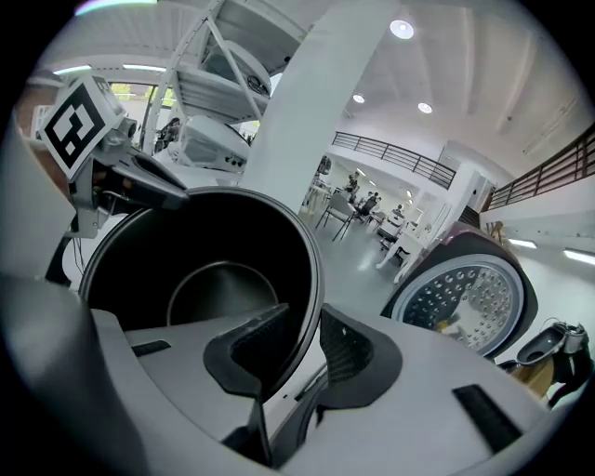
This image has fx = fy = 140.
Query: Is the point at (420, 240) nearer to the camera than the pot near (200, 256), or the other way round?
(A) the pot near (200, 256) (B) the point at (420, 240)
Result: A
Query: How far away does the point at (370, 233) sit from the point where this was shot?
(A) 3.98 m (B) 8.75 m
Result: A
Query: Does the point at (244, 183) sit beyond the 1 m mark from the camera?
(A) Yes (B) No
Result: B
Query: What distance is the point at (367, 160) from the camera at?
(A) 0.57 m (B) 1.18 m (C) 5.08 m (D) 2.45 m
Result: C
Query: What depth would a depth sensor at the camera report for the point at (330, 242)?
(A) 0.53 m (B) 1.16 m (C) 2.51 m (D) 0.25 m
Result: C
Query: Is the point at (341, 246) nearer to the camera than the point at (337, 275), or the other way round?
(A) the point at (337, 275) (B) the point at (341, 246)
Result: A
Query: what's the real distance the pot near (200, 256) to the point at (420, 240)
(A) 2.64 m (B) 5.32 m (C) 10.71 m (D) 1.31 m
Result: A
